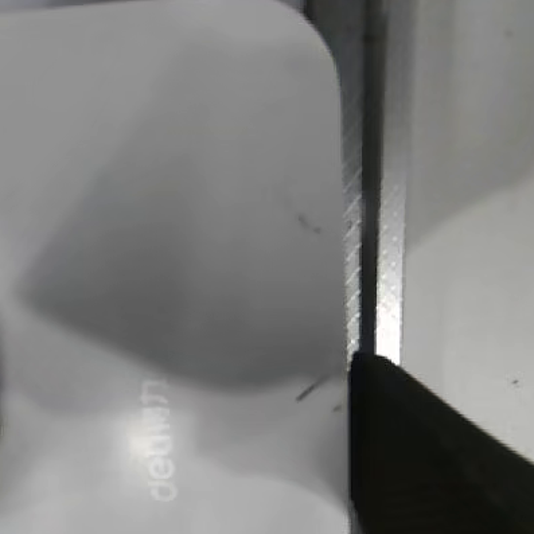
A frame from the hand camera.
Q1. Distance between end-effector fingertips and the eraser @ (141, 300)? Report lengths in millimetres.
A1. 29 mm

